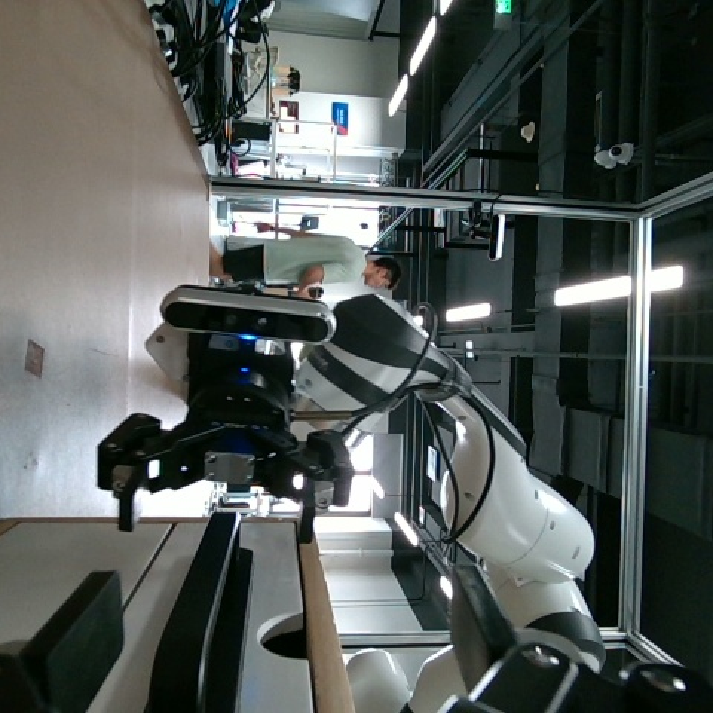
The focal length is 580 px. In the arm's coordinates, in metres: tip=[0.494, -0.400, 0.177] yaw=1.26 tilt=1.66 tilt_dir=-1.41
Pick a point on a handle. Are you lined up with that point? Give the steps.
Handle: pixel (201, 626)
Spot straight below the gripper: left of the image
Offset right in the image ≈ -0.022 m (measured in the arm's xy plane; from this camera angle, the point appears right of the landing spot)
Offset up in the image ≈ 0.012 m
Image right, in the arm's axes = (cos(yaw), sin(yaw)) = (cos(1.26), sin(1.26)) = (0.306, 0.952)
Image up, in the arm's axes = (-sin(yaw), cos(yaw)) = (-0.952, 0.306)
Move = offset right × image right + offset up × image up = -0.022 × (0.306, 0.952) + 0.012 × (-0.952, 0.306) = (-0.018, -0.017) m
Goal = tip + move = (0.494, -0.400) + (-0.018, -0.017) = (0.476, -0.417) m
Distance to move = √((-0.018)² + (-0.017)²) = 0.025 m
Lined up (within 0.02 m)? 0.025 ≥ 0.02, so no
